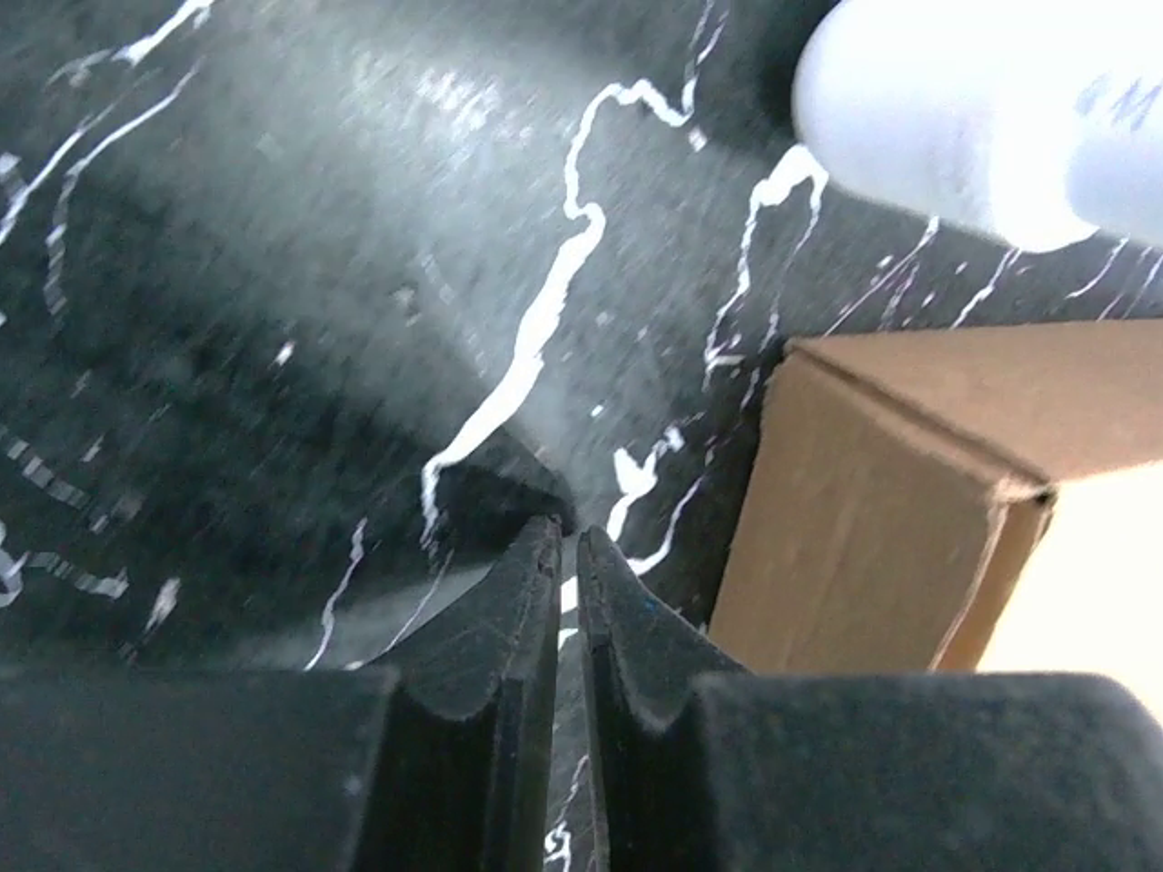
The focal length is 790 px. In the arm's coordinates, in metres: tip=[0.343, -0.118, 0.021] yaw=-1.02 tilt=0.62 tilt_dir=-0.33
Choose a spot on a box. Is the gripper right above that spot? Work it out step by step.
Box: pixel (1054, 498)
Spot straight below the gripper: (556, 526)
Error right in the picture ≈ 0.051 m
Error up in the picture ≈ 0.025 m
Picture right, in the arm's axes = (cos(yaw), sin(yaw)) = (cos(-1.02), sin(-1.02)) = (0.523, -0.852)
Picture up, in the arm's axes = (-sin(yaw), cos(yaw)) = (0.852, 0.523)
Move = error right × picture right + error up × picture up = 0.051 × (0.523, -0.852) + 0.025 × (0.852, 0.523) = (0.048, -0.030) m
Target = tip + move = (0.343, -0.118) + (0.048, -0.030) = (0.391, -0.148) m
Length of the move = √(0.048² + (-0.030)²) = 0.057 m
Lined up (within 0.02 m)? 0.057 ≥ 0.02, so no
